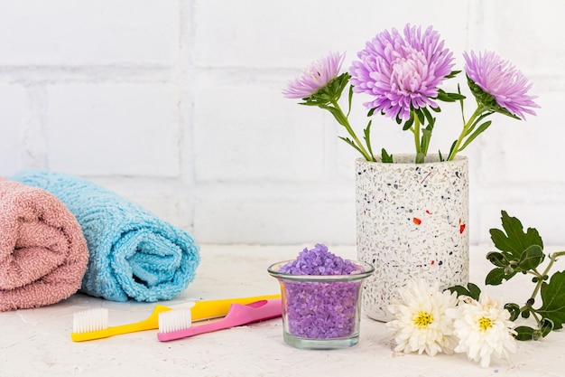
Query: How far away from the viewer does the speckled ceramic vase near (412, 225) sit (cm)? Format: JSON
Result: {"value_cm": 84.2}
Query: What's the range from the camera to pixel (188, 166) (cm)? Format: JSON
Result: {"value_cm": 117.2}
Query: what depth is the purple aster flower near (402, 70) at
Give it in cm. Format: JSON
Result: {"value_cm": 79.4}
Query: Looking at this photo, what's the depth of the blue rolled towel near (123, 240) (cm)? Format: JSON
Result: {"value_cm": 90.9}
